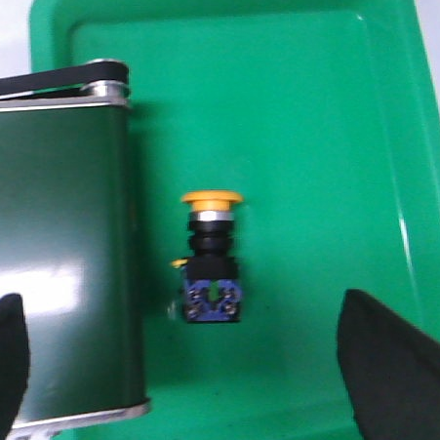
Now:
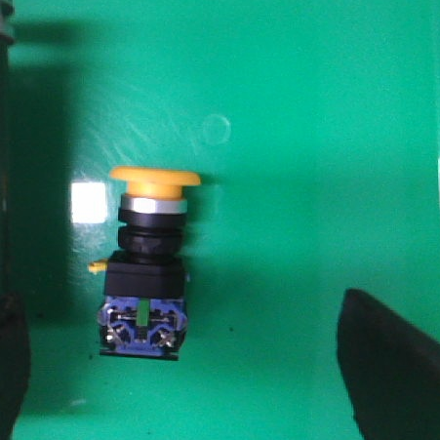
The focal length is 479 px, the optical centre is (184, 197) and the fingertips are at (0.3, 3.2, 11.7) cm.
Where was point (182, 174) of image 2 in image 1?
[231, 193]
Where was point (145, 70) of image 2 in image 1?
[192, 131]
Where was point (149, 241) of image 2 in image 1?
[214, 240]
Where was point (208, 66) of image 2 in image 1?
[232, 126]
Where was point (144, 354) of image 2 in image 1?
[217, 320]
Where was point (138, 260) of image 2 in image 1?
[206, 255]
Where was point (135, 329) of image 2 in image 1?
[209, 303]
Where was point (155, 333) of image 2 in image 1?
[222, 305]
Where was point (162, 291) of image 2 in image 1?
[225, 273]
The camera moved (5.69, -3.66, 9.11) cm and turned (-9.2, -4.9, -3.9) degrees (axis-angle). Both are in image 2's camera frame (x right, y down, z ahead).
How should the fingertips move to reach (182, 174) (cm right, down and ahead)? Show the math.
In image 1: (231, 193)
Lens distortion: small
With the camera's turn undone = (231, 193) rotated by (9.2, 4.9, 3.9) degrees = (277, 120)
Disparity in x = 277 - 182 = 95 px
Pixels from centre = 277 - 184 = 93 px
Depth = (focal length × move right - pixels from centre × move ahead) / disparity = (479 × 5.69 - 93 × 9.11) / 95 = (2725.51 - 847.23) / 95 = 1878.28 / 95 = 19.8 cm
Right of the camera = (x - centre x) × depth / focal length = (182 - 184) × 19.8 / 479 = -0.1 cm
Down from the camera = (y - centre y) × depth / focal length = (174 - 197) × 19.8 / 479 = -1.0 cm
Offset = (right, down, depth) - fingertips = (-0.1, -1.0, 19.8) - (0.3, 3.2, 11.7) = (-0.4, -4.2, 8.1) cm
Would closing now pinch that exact spot? no
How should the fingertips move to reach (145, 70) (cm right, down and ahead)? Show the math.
In image 1: (192, 131)
Lens distortion: small
With the camera's turn undone = (192, 131) rotated by (9.2, 4.9, 3.9) degrees = (242, 52)
Disparity in x = 242 - 145 = 97 px
Pixels from centre = 242 - 184 = 58 px
Depth = (focal length × move right - pixels from centre × move ahead) / disparity = (479 × 5.69 - 58 × 9.11) / 97 = (2725.51 - 528.38) / 97 = 2197.13 / 97 = 22.7 cm
Right of the camera = (x - centre x) × depth / focal length = (145 - 184) × 22.7 / 479 = -1.8 cm
Down from the camera = (y - centre y) × depth / focal length = (70 - 197) × 22.7 / 479 = -6.0 cm
Offset = (right, down, depth) - fingertips = (-1.8, -6.0, 22.7) - (0.3, 3.2, 11.7) = (-2.1, -9.2, 11.0) cm
Would closing now pinch that exact spot? no
